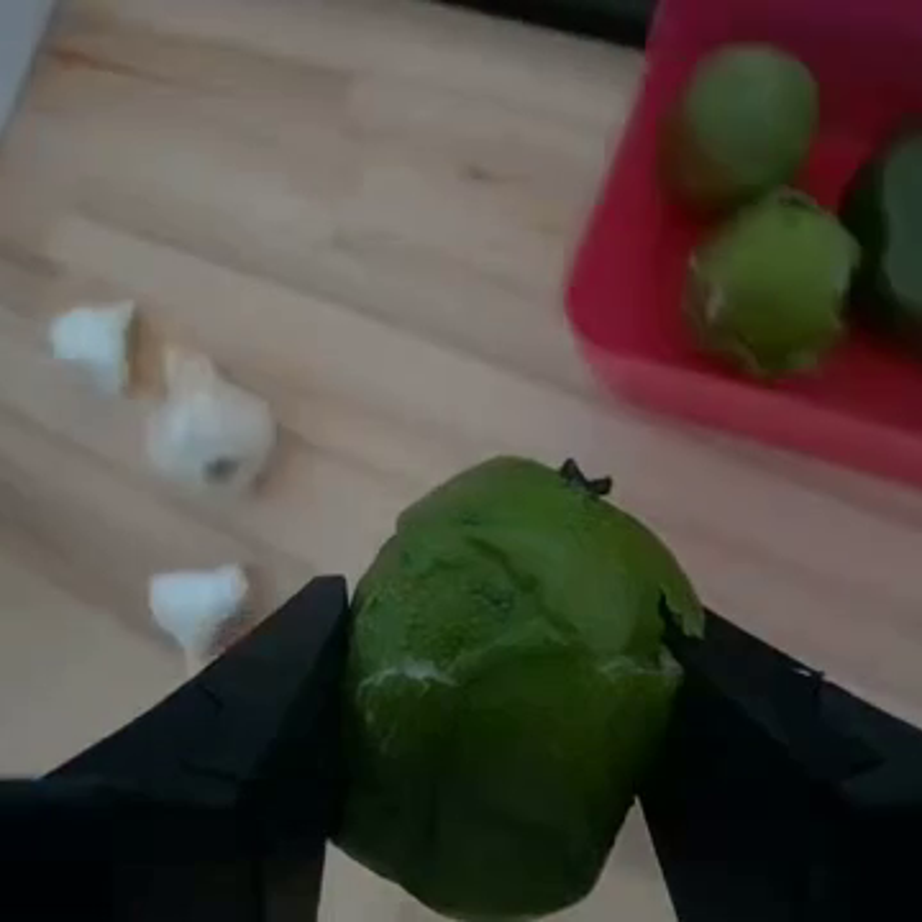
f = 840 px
Not the length, the width: how wide is the garlic bulb @ <213, 421>? -> The true width of the garlic bulb @ <213, 421> is 0.040 meters.
What's the dull green fruit @ <738, 129>'s width? -> The breadth of the dull green fruit @ <738, 129> is about 0.040 meters.
Which is nearer to the camera, would you say: the garlic bulb @ <213, 421> or the dull green fruit @ <738, 129>? -> Of the garlic bulb @ <213, 421> and the dull green fruit @ <738, 129>, the one in front from the camera's view is the dull green fruit.
